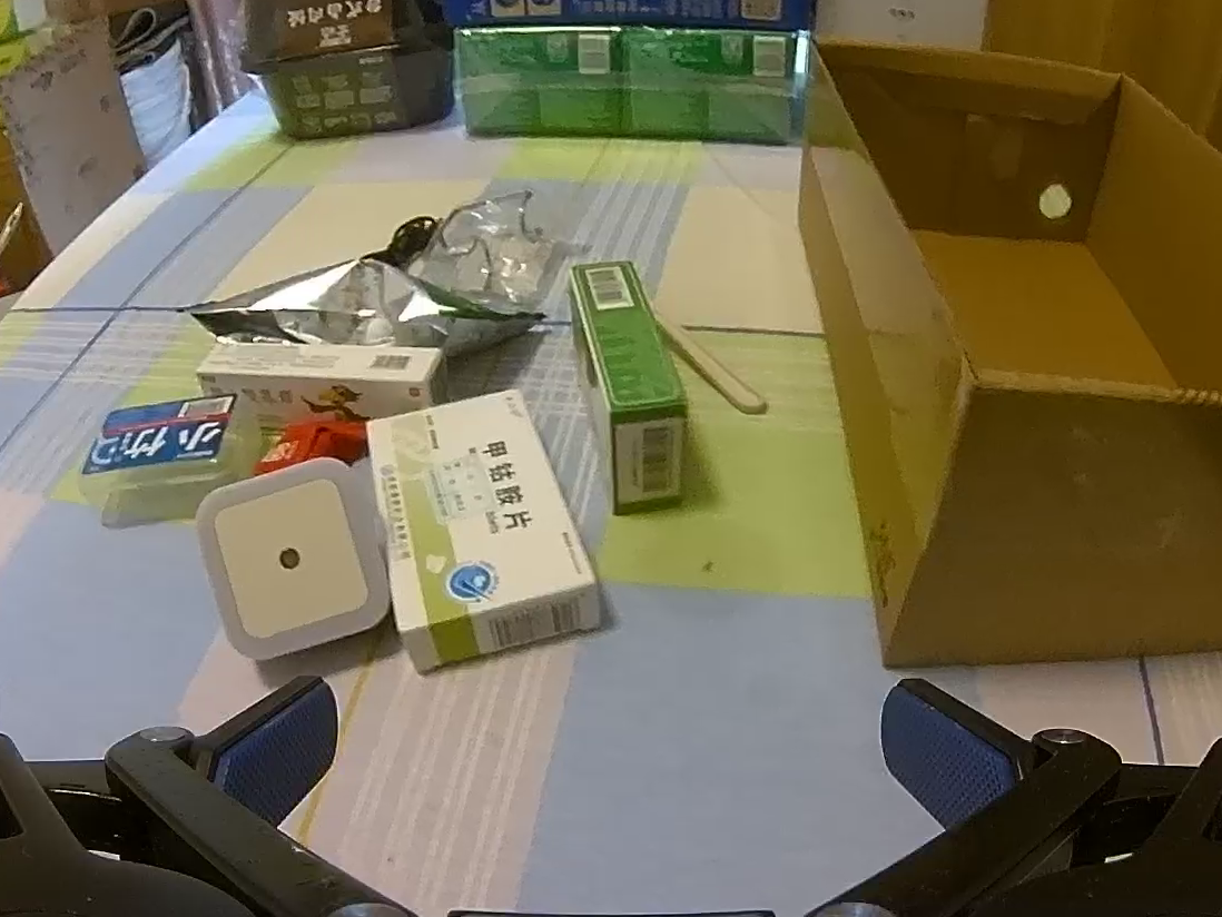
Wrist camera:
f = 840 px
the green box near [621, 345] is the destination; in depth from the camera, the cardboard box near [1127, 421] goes farther
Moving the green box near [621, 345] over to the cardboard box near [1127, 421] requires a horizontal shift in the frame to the right.
